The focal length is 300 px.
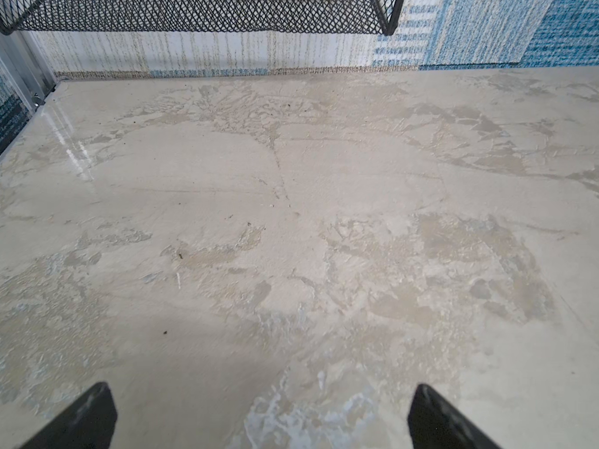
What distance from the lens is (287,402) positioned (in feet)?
0.488

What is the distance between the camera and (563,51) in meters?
0.422

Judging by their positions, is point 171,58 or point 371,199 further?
point 171,58

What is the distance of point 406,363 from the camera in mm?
166

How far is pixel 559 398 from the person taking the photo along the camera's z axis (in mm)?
164

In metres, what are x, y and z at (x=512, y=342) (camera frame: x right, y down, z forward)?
(0.118, 0.063, 0.180)

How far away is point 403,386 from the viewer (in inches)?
6.26

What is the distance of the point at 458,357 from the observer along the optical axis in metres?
0.172

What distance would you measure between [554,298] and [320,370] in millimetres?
152

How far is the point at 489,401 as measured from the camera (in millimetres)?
159

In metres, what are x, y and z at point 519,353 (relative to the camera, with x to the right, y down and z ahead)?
(0.119, 0.067, 0.176)

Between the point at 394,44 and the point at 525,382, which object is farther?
the point at 394,44

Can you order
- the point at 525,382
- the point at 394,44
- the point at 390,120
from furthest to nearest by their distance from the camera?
1. the point at 394,44
2. the point at 390,120
3. the point at 525,382

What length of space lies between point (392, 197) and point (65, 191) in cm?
26.4

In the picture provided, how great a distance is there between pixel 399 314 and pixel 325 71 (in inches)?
11.77

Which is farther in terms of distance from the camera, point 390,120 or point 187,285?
point 390,120

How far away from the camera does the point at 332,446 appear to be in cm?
14.0

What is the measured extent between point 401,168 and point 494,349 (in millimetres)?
143

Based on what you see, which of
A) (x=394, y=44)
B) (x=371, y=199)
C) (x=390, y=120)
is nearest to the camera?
(x=371, y=199)

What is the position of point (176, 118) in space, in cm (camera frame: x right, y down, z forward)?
(-12.7, -10.2, 29.6)

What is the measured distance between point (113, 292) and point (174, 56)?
0.909ft

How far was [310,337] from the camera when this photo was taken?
17.0cm

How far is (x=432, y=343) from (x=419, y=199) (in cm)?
10.8
